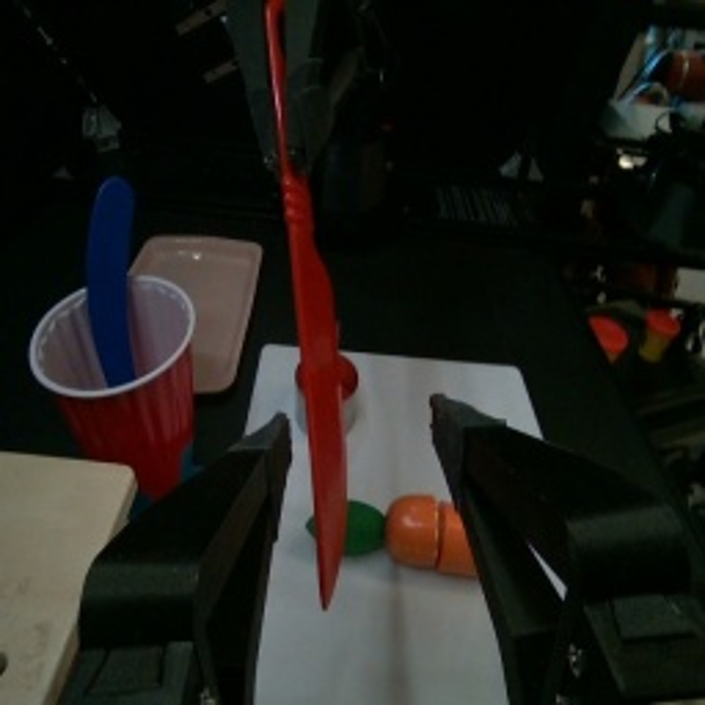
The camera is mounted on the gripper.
please estimate depth for point (183, 320)
(A) 29 cm (B) 14 cm (C) 7 cm (D) 3 cm

(A) 29 cm

So which is further, point (1, 486) or point (114, 607)?
(A) point (1, 486) (B) point (114, 607)

(A) point (1, 486)

Work out which of point (428, 331) and point (287, 654) is closer to the camera.
(A) point (287, 654) (B) point (428, 331)

(A) point (287, 654)

Point (552, 290) and point (389, 527): which is further from the camera?
(A) point (552, 290) (B) point (389, 527)

(A) point (552, 290)

Compute the norm of the vector from point (1, 486) to point (428, 331).
(A) 34 cm (B) 64 cm

(A) 34 cm

what is distance between point (183, 320) and point (552, 290)
(A) 39 cm (B) 99 cm (C) 25 cm (D) 62 cm

(A) 39 cm

